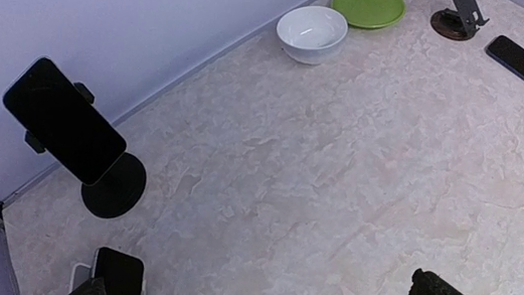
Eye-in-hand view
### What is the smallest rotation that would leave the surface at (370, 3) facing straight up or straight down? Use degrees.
5

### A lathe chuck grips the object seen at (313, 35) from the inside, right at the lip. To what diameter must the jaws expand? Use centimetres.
11.0

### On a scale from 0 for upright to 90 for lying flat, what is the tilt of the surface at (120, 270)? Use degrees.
22

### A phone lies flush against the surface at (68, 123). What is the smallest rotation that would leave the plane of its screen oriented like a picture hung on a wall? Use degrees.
21

